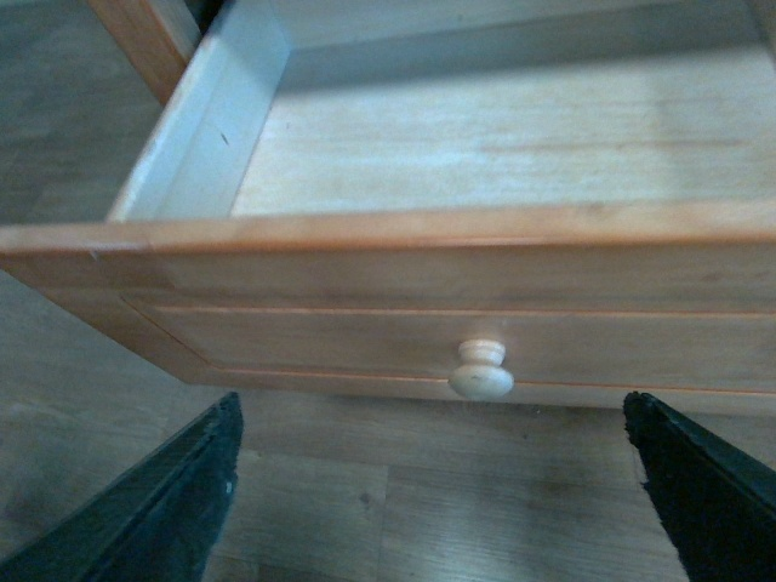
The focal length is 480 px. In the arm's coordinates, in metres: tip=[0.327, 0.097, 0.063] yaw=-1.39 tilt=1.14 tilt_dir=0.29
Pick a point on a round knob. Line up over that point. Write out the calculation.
Round knob: at (481, 371)
Where the gripper would land: (500, 578)
Error right in the picture ~ 0.010 m (as if seen from straight overhead; perspective puts the point's pixel left of the landing spot)
Error up in the picture ~ 0.040 m
Picture right, in the arm's axes = (cos(yaw), sin(yaw)) = (cos(-1.39), sin(-1.39)) = (0.180, -0.984)
Picture up, in the arm's axes = (-sin(yaw), cos(yaw)) = (0.984, 0.180)
Move = error right * picture right + error up * picture up = 0.010 * (0.180, -0.984) + 0.040 * (0.984, 0.180) = (0.041, -0.003) m
Goal = tip + move = (0.327, 0.097) + (0.041, -0.003) = (0.368, 0.094) m
Length of the move = sqrt(0.041**2 + (-0.003)**2) = 0.041 m
Lined up before the move (within 0.02 m)? 0.041 >= 0.02, so no
